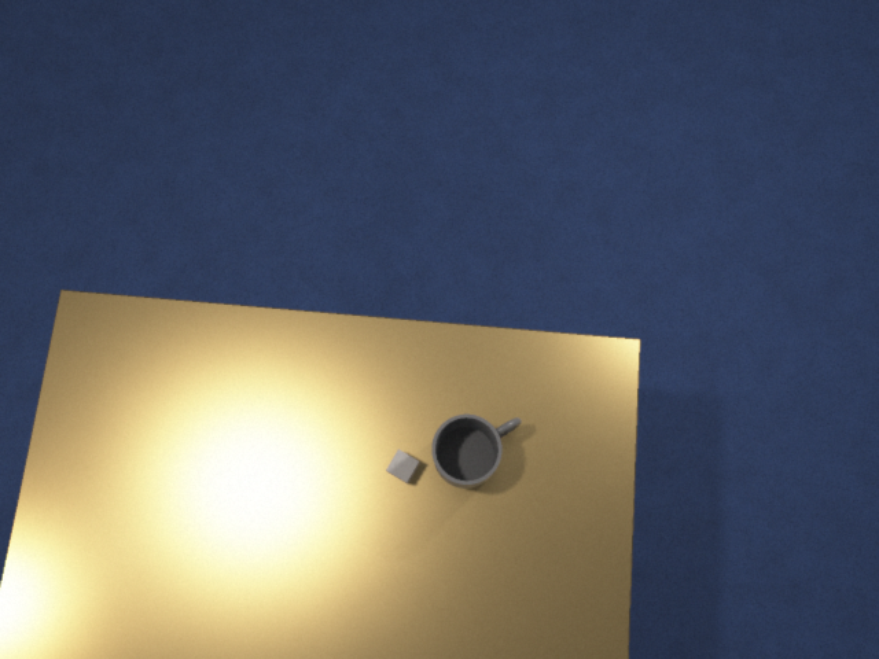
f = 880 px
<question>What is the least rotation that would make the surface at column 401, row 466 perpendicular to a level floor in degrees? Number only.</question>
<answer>90</answer>
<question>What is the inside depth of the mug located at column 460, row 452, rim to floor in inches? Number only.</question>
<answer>3.3</answer>
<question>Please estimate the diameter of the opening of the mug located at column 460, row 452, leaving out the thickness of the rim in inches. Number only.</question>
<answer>3.1</answer>
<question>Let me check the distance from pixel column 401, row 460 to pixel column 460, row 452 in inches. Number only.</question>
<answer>3.2</answer>
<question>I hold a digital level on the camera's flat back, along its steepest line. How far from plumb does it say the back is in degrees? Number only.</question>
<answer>76</answer>
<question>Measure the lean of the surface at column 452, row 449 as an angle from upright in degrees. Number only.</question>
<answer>90</answer>
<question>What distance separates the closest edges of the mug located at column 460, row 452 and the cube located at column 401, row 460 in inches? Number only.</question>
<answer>0.7</answer>
